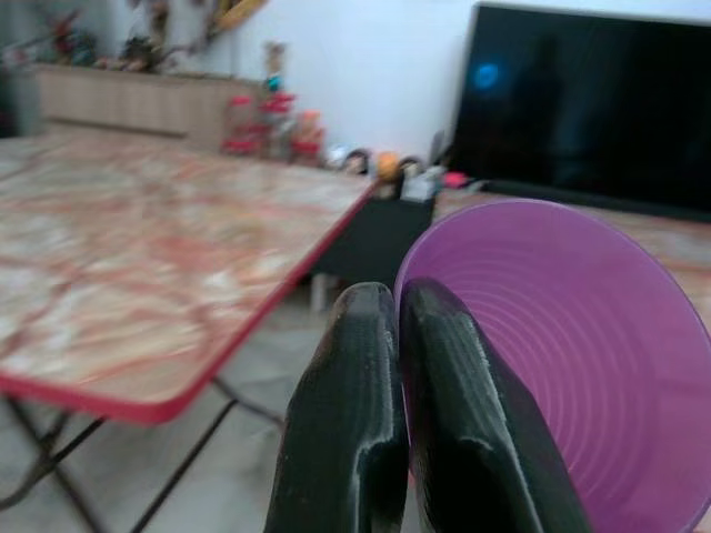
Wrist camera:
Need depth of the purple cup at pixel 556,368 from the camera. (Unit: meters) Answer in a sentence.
The depth of the purple cup at pixel 556,368 is 0.135 m.
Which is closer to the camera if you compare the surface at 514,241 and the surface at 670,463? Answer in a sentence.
Of the surface at 514,241 and the surface at 670,463, the shallower in depth is the surface at 670,463.
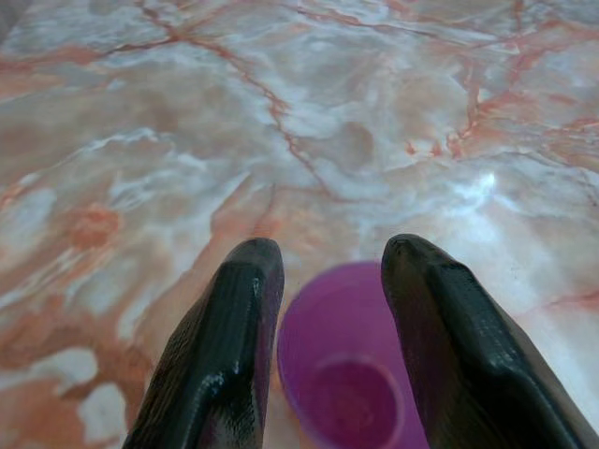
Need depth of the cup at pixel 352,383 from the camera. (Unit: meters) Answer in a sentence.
The depth of the cup at pixel 352,383 is 0.202 m.
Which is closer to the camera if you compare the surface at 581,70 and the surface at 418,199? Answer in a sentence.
Of the surface at 581,70 and the surface at 418,199, the shallower in depth is the surface at 418,199.
